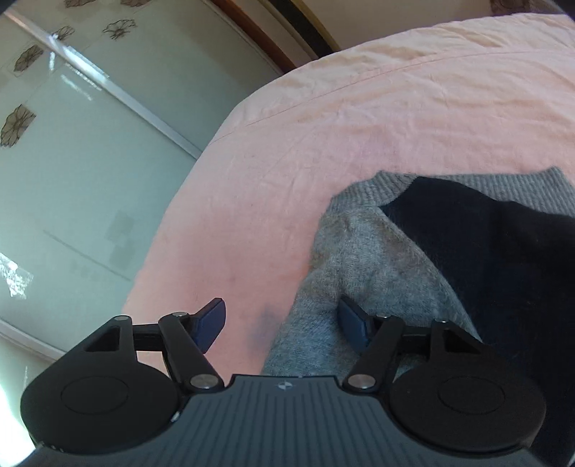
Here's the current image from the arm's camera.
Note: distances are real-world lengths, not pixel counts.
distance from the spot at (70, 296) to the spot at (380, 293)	0.747 m
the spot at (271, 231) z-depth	0.266 m
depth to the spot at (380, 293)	0.121 m
